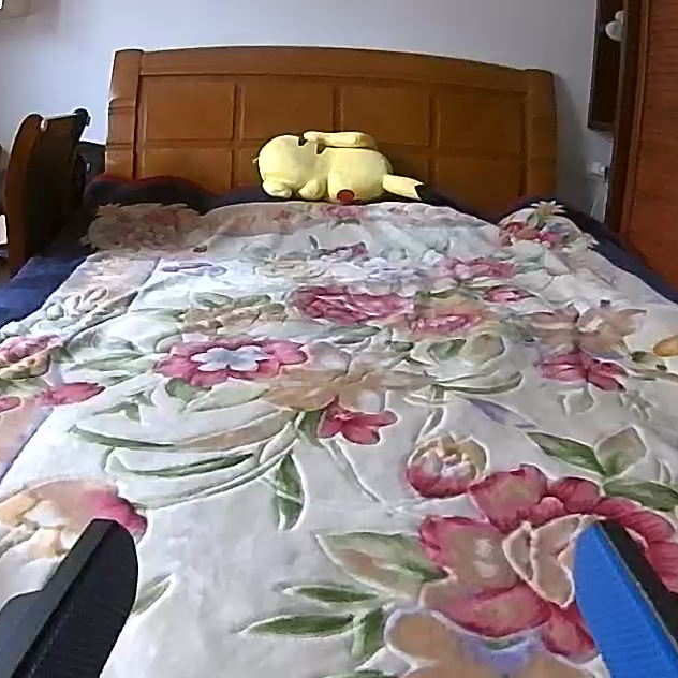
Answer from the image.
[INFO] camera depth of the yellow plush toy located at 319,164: 1.78 metres
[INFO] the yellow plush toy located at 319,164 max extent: 0.36 metres
